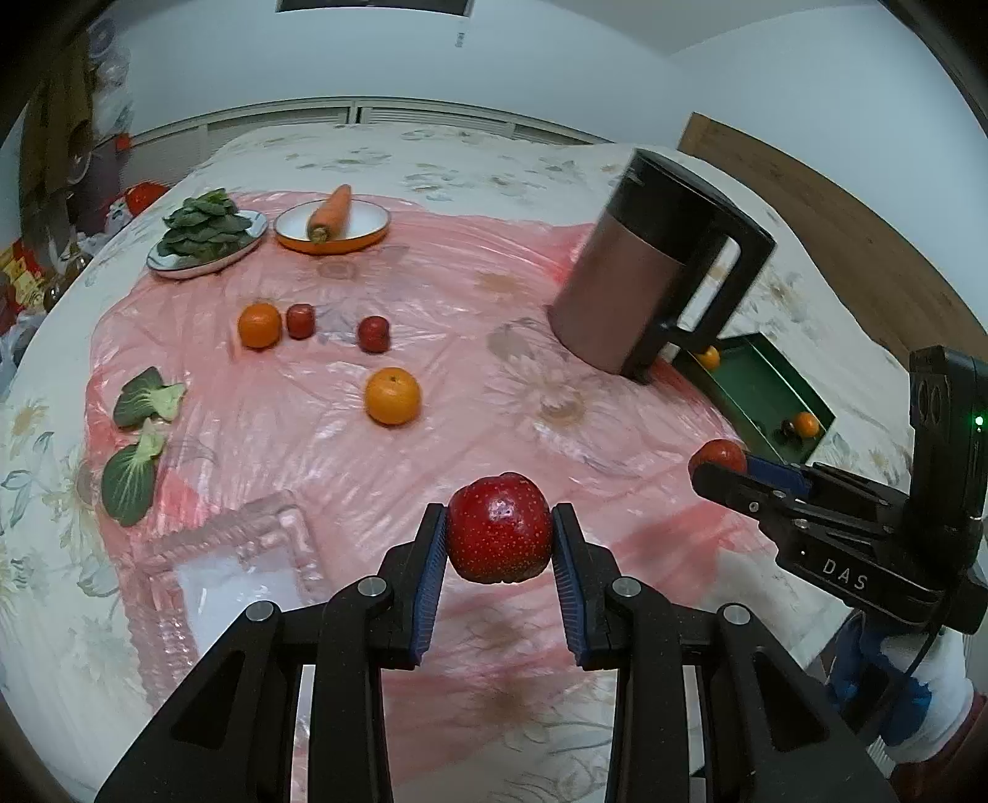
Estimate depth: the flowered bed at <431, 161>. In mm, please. 782 mm.
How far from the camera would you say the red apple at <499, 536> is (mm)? 98 mm.
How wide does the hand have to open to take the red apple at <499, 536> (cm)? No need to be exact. 3 cm.
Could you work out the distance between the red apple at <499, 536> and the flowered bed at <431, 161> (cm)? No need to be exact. 97 cm.
